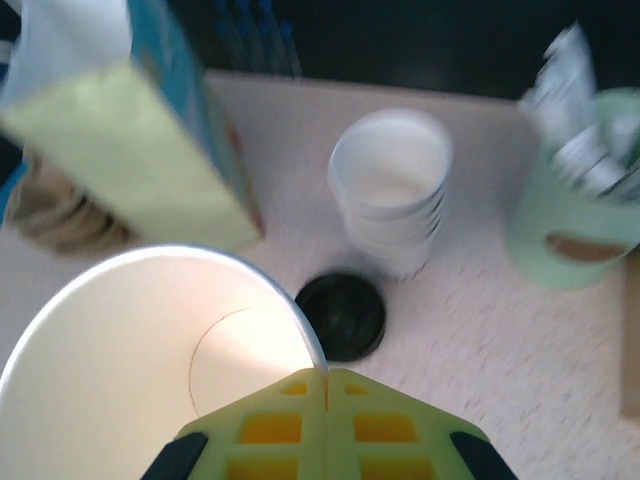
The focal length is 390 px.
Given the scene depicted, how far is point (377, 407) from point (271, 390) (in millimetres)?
21

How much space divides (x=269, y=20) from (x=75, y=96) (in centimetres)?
35.0

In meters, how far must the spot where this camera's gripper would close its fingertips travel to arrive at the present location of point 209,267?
0.047

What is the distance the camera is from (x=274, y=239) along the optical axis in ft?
1.615

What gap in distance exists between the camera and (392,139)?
0.303 meters

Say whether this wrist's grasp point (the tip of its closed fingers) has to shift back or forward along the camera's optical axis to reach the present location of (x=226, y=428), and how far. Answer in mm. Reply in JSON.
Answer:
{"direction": "back", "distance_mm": 29}

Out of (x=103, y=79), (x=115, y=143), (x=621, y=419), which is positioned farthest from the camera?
(x=621, y=419)

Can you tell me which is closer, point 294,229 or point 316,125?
point 294,229

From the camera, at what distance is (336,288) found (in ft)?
1.283

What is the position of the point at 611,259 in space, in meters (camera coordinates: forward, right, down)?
(0.330, 0.247, 0.013)

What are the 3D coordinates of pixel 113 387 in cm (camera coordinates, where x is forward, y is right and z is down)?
(12.6, -6.7, 4.6)

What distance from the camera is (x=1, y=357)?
0.501m

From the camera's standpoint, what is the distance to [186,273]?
11.7 centimetres

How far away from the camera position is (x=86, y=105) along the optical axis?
28.1 cm

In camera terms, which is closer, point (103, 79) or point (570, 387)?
point (103, 79)

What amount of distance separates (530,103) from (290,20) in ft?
1.261

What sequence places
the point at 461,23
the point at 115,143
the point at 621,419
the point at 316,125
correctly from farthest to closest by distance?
the point at 316,125
the point at 461,23
the point at 621,419
the point at 115,143

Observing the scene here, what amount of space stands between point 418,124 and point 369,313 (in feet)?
0.585

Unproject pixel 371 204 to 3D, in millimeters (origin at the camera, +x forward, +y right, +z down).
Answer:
(275, 35, -28)

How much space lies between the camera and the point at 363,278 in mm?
379

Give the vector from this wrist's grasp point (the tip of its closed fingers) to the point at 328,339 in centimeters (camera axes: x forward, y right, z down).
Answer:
(28.6, 0.5, 5.8)

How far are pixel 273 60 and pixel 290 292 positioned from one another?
370 millimetres

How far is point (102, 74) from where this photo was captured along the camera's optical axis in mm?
267

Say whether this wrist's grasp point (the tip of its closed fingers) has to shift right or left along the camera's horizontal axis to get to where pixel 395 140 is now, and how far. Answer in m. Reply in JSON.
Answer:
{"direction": "right", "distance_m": 0.056}

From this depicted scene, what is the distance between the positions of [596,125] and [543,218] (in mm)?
80

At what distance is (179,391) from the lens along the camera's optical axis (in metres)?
0.148

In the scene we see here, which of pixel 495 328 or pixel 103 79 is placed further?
pixel 495 328
